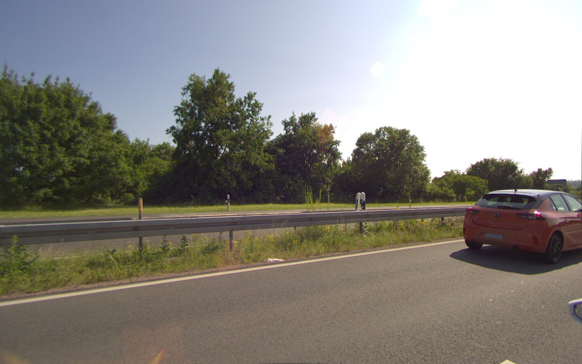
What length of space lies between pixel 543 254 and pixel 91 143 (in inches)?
1191

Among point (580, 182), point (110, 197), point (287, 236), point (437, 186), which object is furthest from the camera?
point (580, 182)

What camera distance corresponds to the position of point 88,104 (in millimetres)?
28528

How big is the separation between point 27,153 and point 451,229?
25393 mm

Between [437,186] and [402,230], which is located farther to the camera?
[437,186]

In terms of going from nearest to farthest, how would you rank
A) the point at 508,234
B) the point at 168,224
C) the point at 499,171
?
1. the point at 508,234
2. the point at 168,224
3. the point at 499,171

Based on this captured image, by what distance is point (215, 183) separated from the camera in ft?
89.7

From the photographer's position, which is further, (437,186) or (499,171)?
(499,171)

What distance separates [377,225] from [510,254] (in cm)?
497

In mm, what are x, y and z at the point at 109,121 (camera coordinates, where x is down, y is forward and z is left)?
(-5890, 29300, 18060)

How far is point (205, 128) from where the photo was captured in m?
28.1

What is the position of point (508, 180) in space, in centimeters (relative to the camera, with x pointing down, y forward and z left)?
(-75, 6101, -4398)

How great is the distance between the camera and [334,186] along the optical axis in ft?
114

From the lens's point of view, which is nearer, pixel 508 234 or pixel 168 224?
pixel 508 234

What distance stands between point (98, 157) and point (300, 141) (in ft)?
62.5

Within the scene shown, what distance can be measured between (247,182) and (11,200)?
1721 centimetres

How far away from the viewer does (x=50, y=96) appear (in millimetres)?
23098

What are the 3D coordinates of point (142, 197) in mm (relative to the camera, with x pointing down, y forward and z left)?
(1314, 31563, 15950)

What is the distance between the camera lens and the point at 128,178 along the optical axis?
31096 mm

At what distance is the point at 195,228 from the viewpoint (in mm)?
6090

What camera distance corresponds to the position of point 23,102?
2051cm

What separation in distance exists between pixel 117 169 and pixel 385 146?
28.9 m

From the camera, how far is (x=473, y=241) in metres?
5.25
